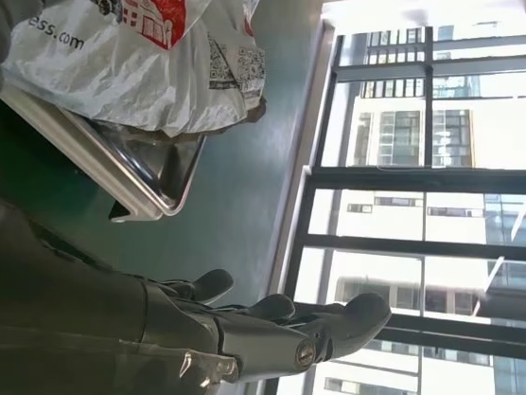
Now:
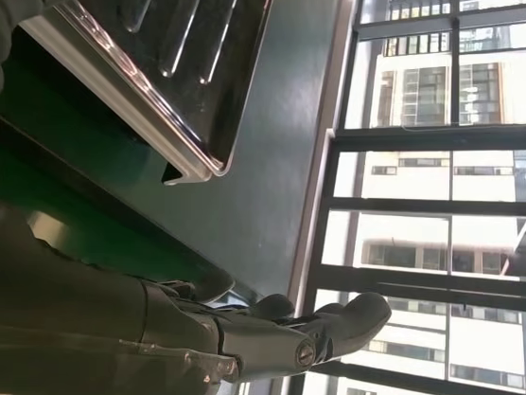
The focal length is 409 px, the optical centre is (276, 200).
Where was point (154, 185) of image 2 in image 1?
[101, 222]
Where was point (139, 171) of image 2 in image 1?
[84, 208]
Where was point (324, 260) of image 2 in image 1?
[297, 298]
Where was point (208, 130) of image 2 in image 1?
[161, 166]
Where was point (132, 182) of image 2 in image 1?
[76, 218]
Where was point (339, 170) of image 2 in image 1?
[314, 206]
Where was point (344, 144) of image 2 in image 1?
[321, 181]
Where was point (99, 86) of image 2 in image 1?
[34, 117]
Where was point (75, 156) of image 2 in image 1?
[10, 190]
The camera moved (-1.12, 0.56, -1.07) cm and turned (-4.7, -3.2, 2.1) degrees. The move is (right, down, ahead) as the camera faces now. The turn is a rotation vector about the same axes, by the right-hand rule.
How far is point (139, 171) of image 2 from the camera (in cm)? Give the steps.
Same point in image 1: (84, 208)
Lens distortion: small
Corrected for the turn = (84, 208) rotated by (4.7, 3.2, -2.1) degrees = (111, 181)
Disparity in x = 111 − 139 = -28 px
Pixels from centre = 111 − 276 = -165 px
Depth = (focal length × move right − pixels from centre × move ahead) / disparity = (409 × (-1.12) − (-165) × (-1.07)) / (-28) = (-458.08 − 176.55) / (-28) = -634.63 / (-28) = 22.7 cm
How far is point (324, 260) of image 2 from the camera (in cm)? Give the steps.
Same point in image 1: (297, 298)
Lens distortion: small
Corrected for the turn = (297, 298) rotated by (4.7, 3.2, -2.1) degrees = (322, 262)
Disparity in x = 322 − 324 = -2 px, too small to triangulate
Depth ≈ 259.5 cm
